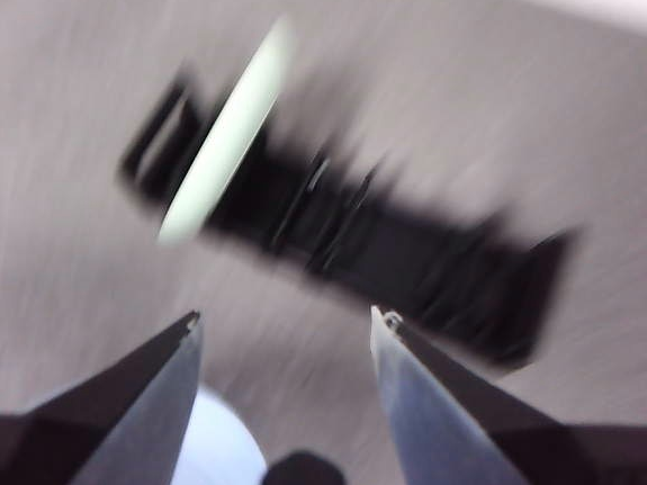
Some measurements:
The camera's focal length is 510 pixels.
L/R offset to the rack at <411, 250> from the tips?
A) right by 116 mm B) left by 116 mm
A

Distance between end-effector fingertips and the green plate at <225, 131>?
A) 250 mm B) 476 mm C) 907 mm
A

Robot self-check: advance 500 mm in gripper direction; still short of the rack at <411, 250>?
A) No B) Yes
A

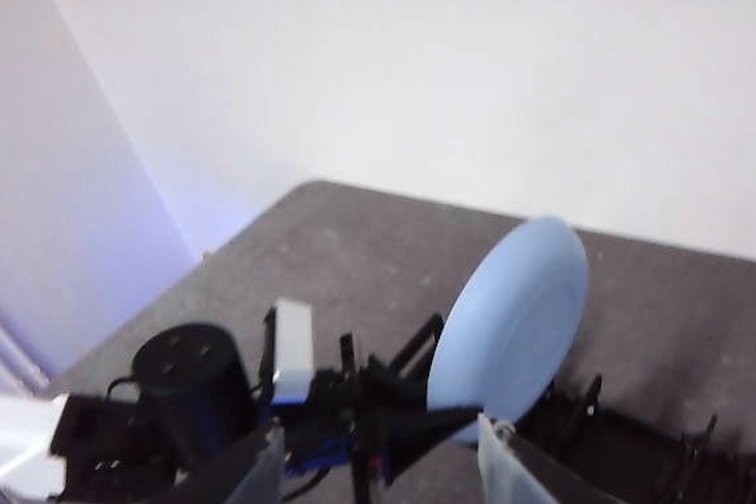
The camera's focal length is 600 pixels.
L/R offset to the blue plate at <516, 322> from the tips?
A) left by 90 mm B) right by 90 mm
B

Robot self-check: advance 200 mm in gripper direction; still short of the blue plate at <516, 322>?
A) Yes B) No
A

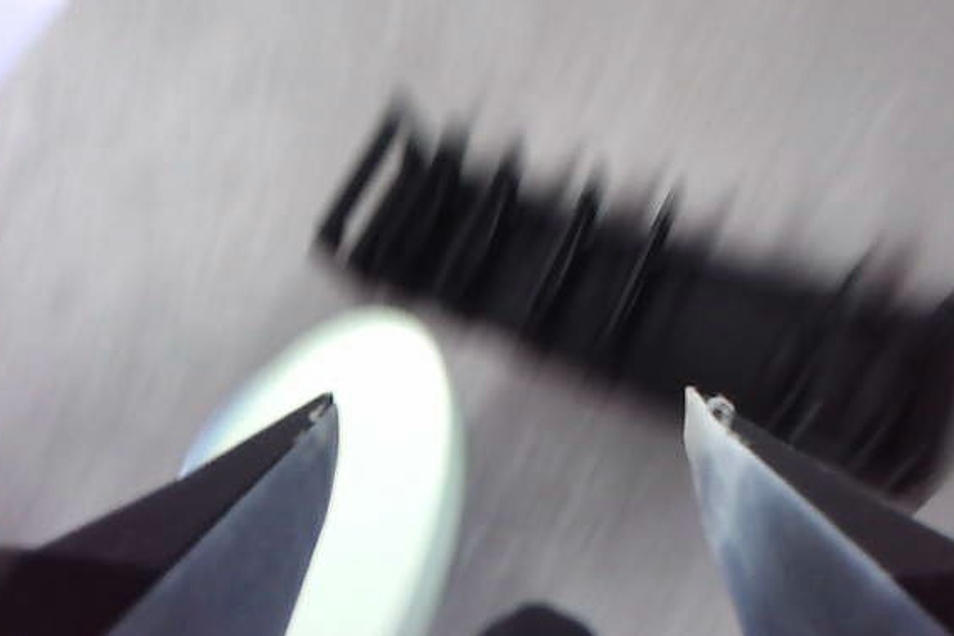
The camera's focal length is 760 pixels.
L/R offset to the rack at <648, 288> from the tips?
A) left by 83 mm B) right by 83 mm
B

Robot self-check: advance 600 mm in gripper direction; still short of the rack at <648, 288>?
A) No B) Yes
A

